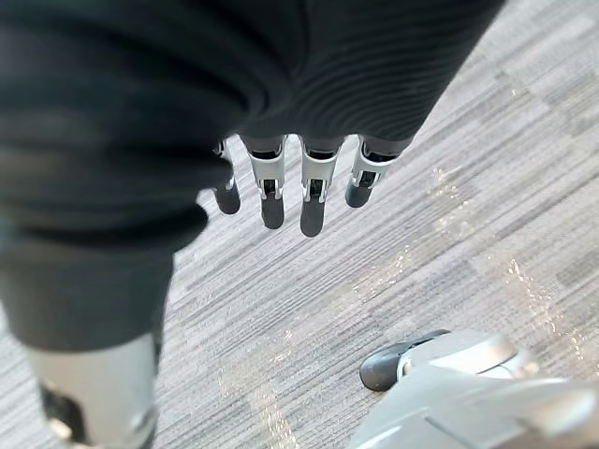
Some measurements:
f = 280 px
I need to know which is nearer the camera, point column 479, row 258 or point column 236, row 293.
point column 479, row 258
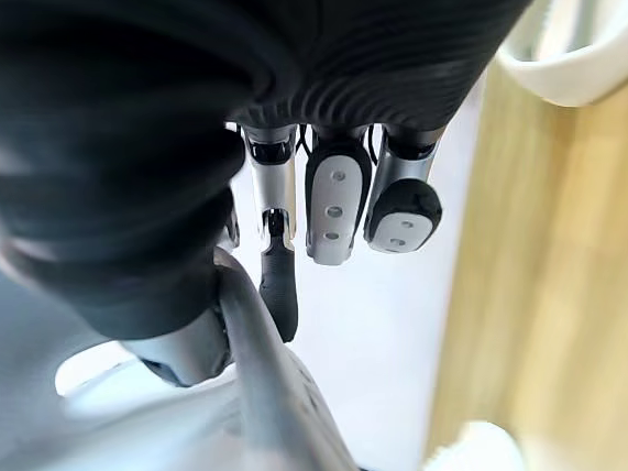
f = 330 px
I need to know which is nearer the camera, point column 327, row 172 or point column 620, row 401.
point column 327, row 172
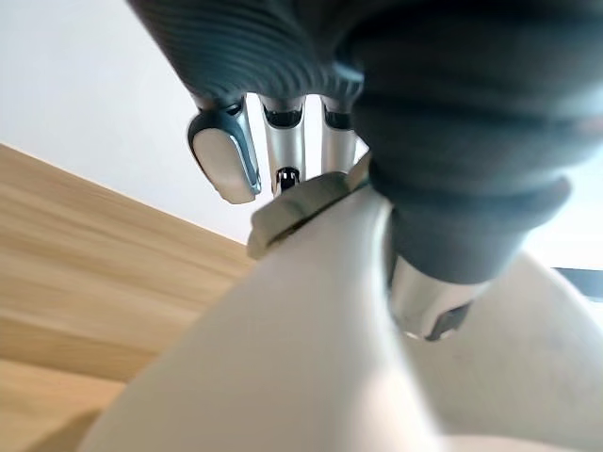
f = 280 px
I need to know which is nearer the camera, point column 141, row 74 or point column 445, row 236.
point column 445, row 236
